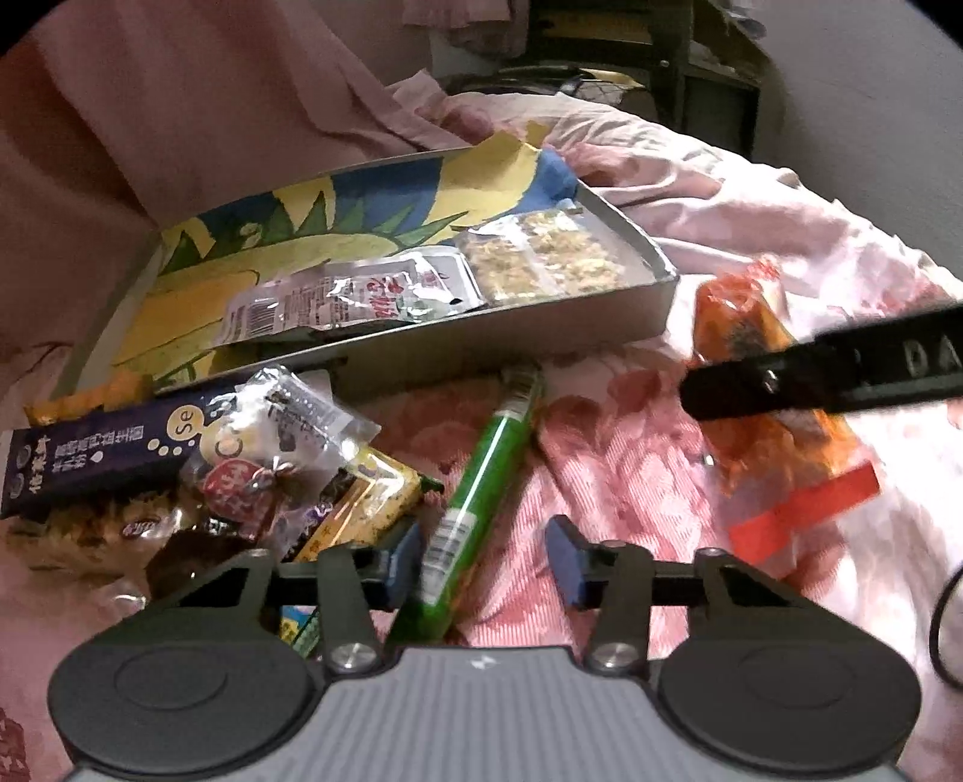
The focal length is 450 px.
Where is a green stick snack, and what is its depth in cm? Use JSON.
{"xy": [475, 494], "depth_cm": 15.8}
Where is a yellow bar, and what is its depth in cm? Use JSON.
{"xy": [362, 500], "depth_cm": 15.7}
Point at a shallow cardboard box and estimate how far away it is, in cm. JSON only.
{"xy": [481, 336], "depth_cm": 18.7}
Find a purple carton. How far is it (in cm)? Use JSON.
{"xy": [103, 450], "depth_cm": 12.6}
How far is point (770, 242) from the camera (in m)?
0.273
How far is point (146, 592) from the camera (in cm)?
11.1
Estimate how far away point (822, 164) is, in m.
1.085
